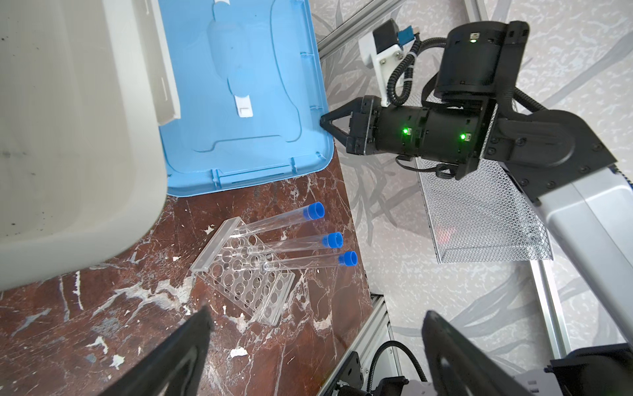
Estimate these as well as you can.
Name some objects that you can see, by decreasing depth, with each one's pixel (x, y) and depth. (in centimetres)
1. white metal mesh basket: [481, 216]; 45.7 cm
2. blue plastic lid: [248, 74]; 30.0 cm
3. blue plastic lid: [348, 258]; 25.8 cm
4. blue plastic lid: [335, 240]; 23.8 cm
5. blue plastic lid: [316, 211]; 22.2 cm
6. test tube with blue cap: [315, 211]; 22.2 cm

